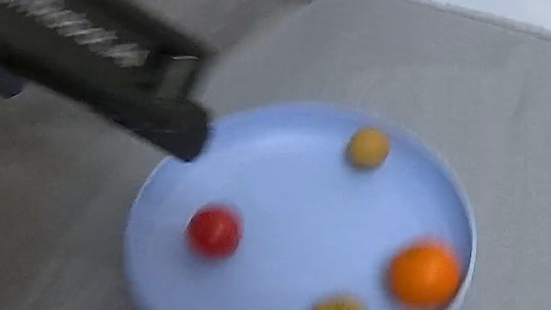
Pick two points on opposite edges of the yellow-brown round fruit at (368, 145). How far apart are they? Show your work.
Real size ≈ 2.8 cm
Edge pixels: (360, 168), (375, 128)
Apparent size = sqrt((375 - 360)^2 + (168 - 128)^2) = 43 px
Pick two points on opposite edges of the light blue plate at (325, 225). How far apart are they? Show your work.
Real size ≈ 18.9 cm
Edge pixels: (125, 235), (473, 256)
Apparent size = sqrt((473 - 125)^2 + (256 - 235)^2) = 349 px
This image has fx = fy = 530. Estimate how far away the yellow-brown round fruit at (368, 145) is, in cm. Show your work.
Depth = focal length * real size / apparent size = 530 * 2.8 / 43 = 34.5 cm
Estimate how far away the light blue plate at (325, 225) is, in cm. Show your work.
Depth = focal length * real size / apparent size = 530 * 18.9 / 349 = 28.7 cm
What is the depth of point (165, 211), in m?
0.306
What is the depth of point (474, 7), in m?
0.503
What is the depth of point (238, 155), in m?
0.339
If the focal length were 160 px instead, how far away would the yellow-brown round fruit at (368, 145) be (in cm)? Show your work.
Depth = focal length * real size / apparent size = 160 * 2.8 / 43 = 10.4 cm
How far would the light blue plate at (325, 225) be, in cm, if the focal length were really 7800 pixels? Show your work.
Depth = focal length * real size / apparent size = 7800 * 18.9 / 349 = 422.4 cm
